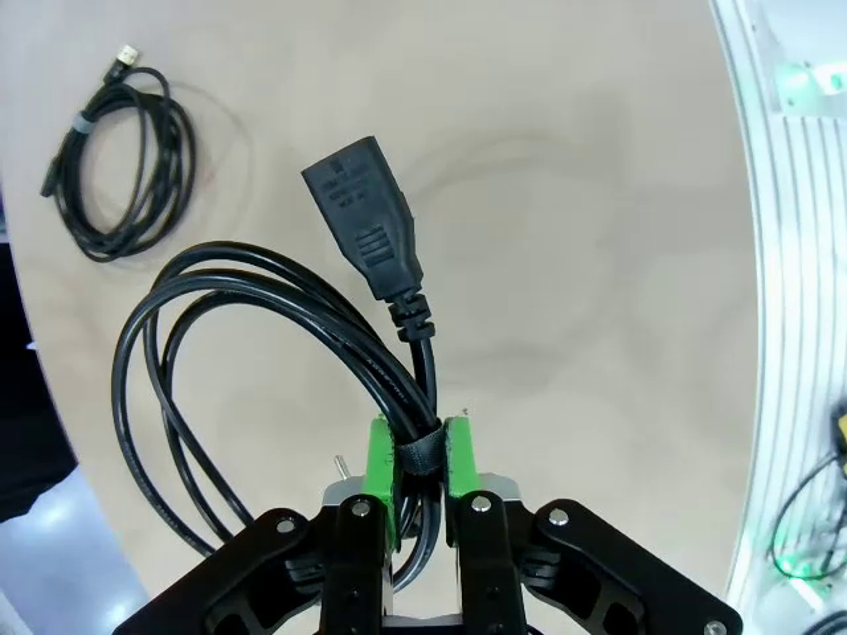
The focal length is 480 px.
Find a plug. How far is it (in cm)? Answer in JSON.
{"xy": [357, 195], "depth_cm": 12.7}
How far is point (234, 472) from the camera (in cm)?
34.9
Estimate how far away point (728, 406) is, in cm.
30.8
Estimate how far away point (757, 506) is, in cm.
48.5
